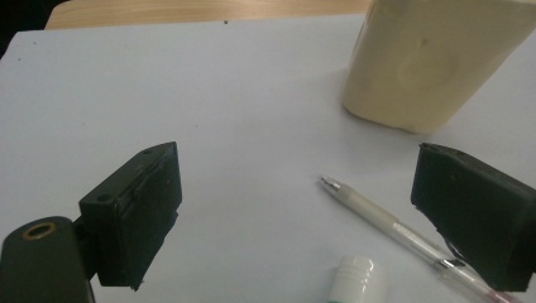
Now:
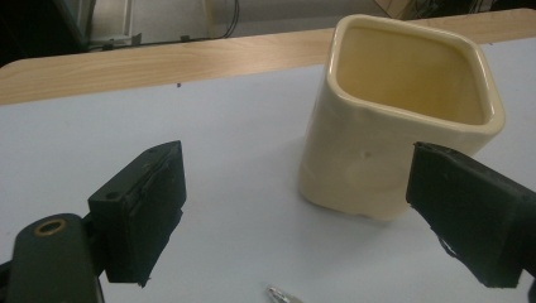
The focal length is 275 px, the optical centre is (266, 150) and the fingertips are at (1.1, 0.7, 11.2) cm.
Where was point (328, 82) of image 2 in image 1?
out of view
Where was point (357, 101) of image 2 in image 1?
out of view
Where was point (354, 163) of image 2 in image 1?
[408, 55]
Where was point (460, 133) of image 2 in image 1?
[518, 4]
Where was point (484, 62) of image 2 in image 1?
out of view
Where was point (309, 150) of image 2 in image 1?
[359, 57]
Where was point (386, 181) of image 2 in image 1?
[439, 74]
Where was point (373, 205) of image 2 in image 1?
[420, 110]
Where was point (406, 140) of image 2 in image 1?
[464, 21]
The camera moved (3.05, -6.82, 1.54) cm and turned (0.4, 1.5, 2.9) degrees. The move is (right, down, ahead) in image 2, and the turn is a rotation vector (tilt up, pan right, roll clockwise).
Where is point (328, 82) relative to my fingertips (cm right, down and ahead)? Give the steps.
Same point in image 1: out of view, so can't triangulate
Depth by eye ≈ 12.7 cm
Right of the camera = (x - centre x) * depth / focal length = (328 - 266) * 12.7 / 275 = 2.9 cm
Down from the camera = (y - centre y) * depth / focal length = (82 - 150) * 12.7 / 275 = -3.1 cm
From the fingertips = (right, down, depth) - fingertips = (2.9, -3.1, 12.7) - (1.1, 0.7, 11.2) = (1.8, -3.8, 1.5) cm
Between the fingers? no
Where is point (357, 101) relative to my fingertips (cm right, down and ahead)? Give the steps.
Same point in image 1: out of view, so can't triangulate
Depth by eye ≈ 12.3 cm
Right of the camera = (x - centre x) * depth / focal length = (357 - 266) * 12.3 / 275 = 4.1 cm
Down from the camera = (y - centre y) * depth / focal length = (101 - 150) * 12.3 / 275 = -2.2 cm
From the fingertips = (right, down, depth) - fingertips = (4.1, -2.2, 12.3) - (1.1, 0.7, 11.2) = (3.0, -2.9, 1.1) cm
Between the fingers? no
